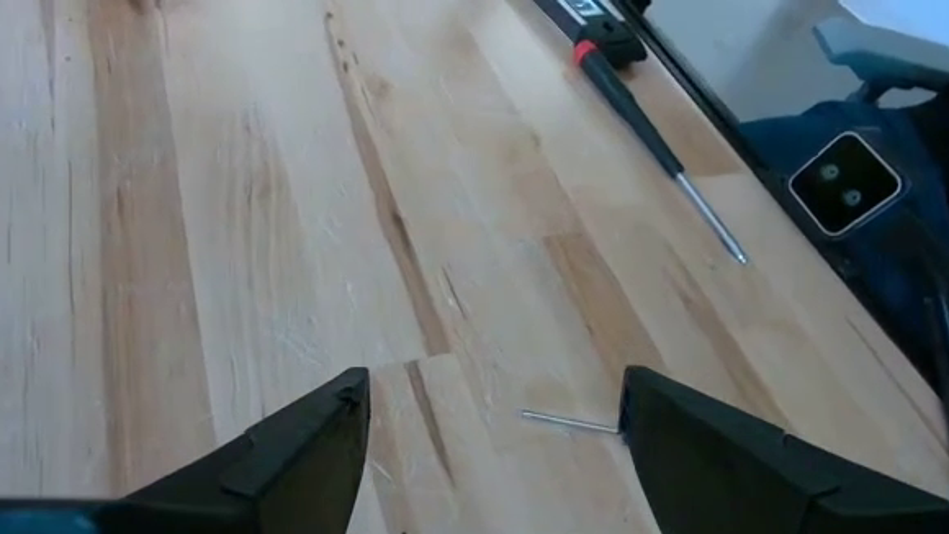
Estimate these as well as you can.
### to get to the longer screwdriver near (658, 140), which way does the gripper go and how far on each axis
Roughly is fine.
4 in right, 1 in up and 9 in forward, relative to the hand.

